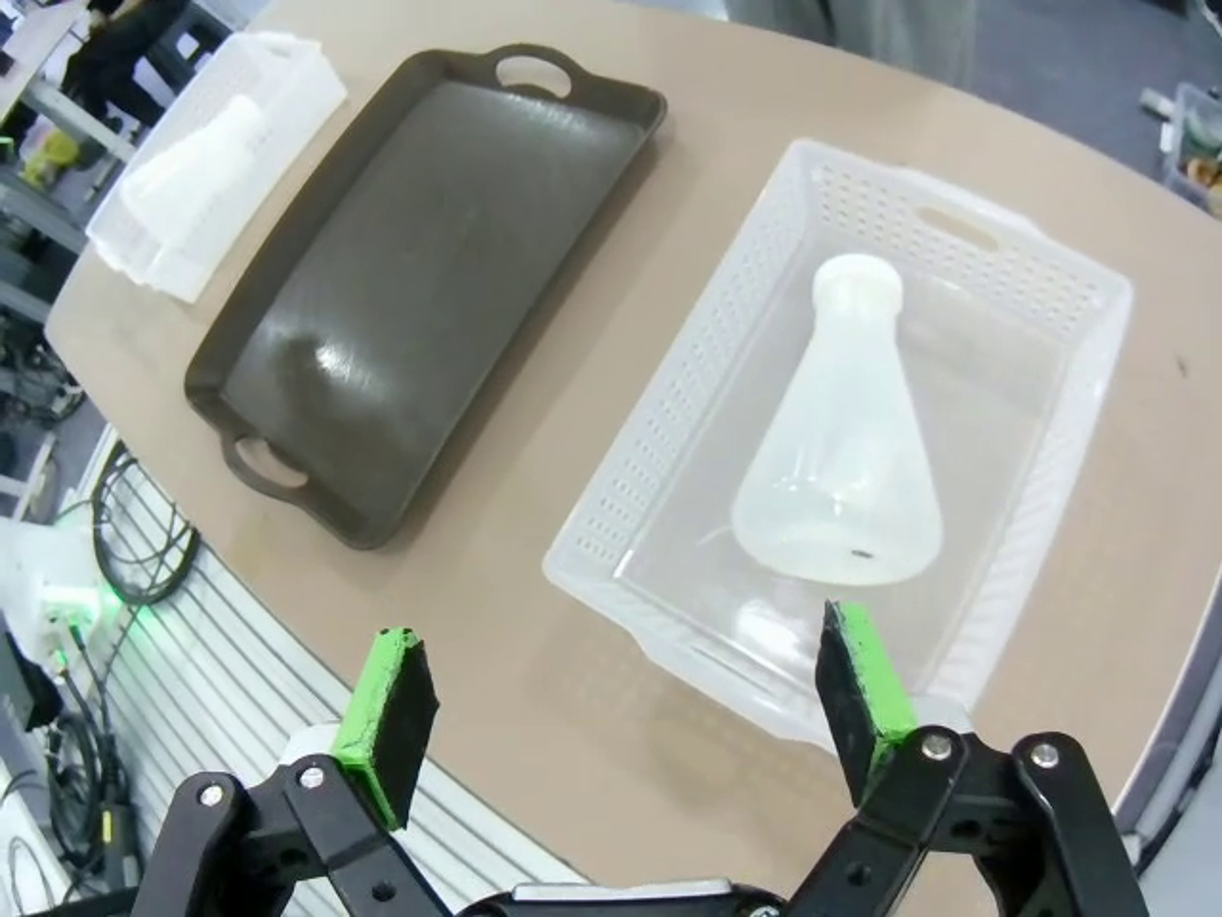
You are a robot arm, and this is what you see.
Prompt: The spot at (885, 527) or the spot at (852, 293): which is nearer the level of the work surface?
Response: It's the spot at (852, 293).

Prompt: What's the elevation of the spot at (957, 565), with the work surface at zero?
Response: Its height is 0.000 m.

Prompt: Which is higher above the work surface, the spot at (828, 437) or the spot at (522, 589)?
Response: It's the spot at (828, 437).

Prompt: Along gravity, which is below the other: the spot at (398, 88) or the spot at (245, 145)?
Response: The spot at (398, 88) is lower.

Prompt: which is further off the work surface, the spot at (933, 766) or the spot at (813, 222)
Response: The spot at (933, 766) is higher.

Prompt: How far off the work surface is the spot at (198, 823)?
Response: Its height is 0.329 m.

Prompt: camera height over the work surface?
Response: It's 0.395 m up.

